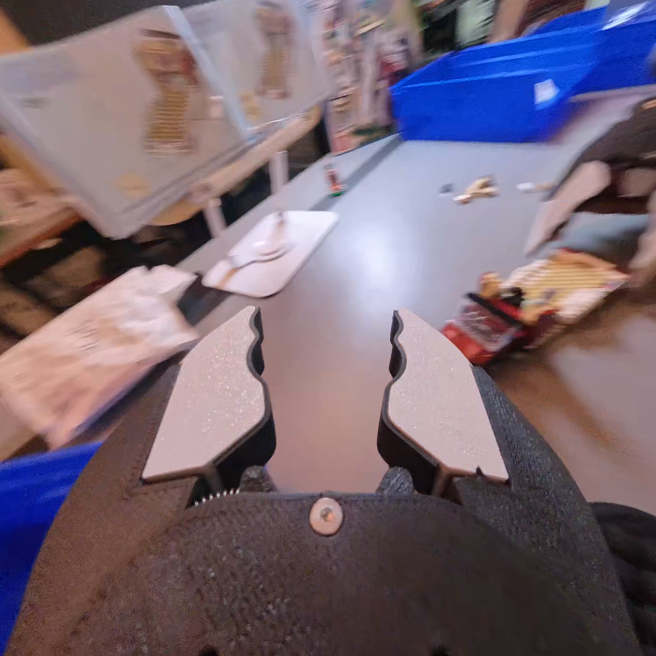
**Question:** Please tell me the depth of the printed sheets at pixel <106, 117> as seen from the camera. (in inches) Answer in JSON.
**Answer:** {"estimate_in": 9.9}

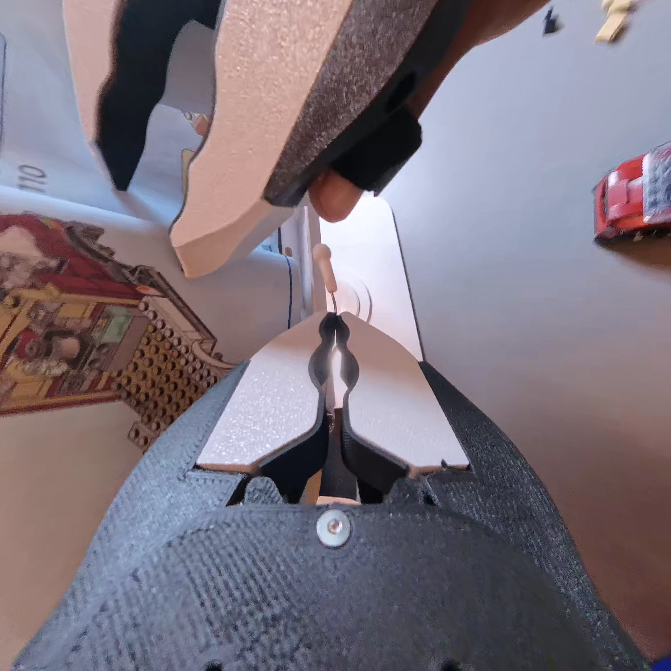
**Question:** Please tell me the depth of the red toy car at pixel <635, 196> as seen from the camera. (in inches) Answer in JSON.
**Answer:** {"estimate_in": 7.7}

